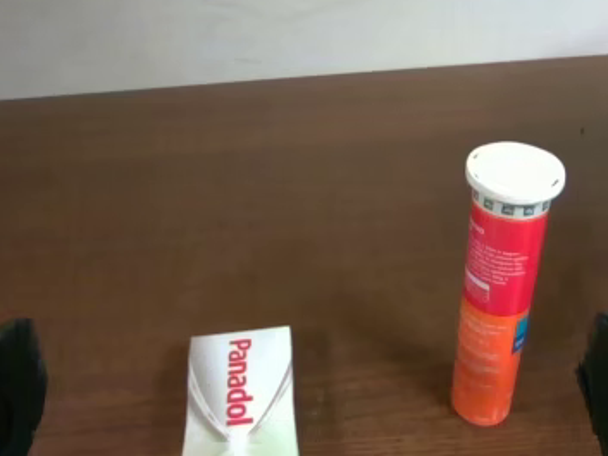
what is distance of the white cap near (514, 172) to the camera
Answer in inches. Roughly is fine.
8 in.
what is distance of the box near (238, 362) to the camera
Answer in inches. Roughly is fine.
10 in.
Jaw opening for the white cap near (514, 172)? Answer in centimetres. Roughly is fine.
3 cm.
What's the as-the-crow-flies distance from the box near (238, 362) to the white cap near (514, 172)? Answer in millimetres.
154 mm.
